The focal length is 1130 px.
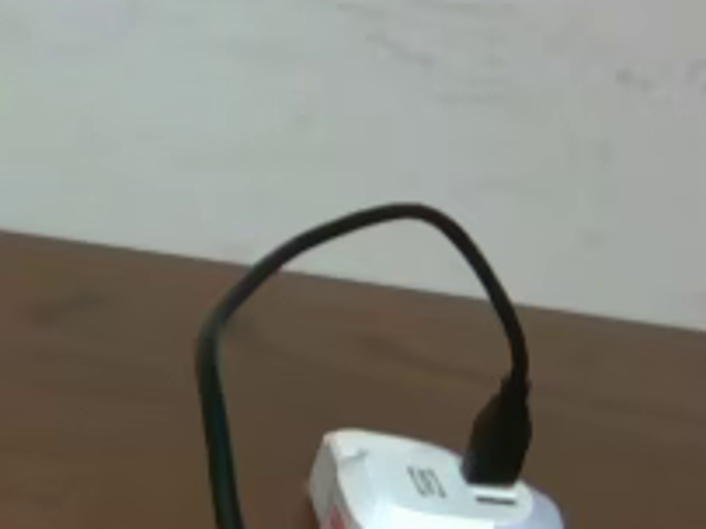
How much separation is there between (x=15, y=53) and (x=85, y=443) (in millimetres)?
229

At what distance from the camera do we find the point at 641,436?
573 mm

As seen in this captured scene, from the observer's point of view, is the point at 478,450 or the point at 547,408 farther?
the point at 547,408

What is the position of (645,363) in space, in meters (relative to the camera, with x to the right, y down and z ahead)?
(0.148, 0.055, 0.653)

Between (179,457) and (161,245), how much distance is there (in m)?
0.204

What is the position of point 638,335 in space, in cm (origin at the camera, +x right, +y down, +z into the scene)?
(15.1, 4.2, 68.8)

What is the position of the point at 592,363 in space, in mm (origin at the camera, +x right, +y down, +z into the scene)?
(119, 54, 636)

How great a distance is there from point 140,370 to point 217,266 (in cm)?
13.4

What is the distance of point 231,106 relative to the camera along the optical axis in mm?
596

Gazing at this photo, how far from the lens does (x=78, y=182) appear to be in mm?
592

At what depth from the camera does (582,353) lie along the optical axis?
64.7cm

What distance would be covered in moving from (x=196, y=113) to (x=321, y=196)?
83mm

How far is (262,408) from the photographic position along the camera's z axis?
1.640ft

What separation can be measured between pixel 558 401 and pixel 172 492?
23.3cm

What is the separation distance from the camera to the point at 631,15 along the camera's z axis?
0.625 m

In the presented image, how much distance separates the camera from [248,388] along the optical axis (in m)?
0.514

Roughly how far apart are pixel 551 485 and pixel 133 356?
18.6 cm

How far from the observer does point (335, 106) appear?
1.997 feet

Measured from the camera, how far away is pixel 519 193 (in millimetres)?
652
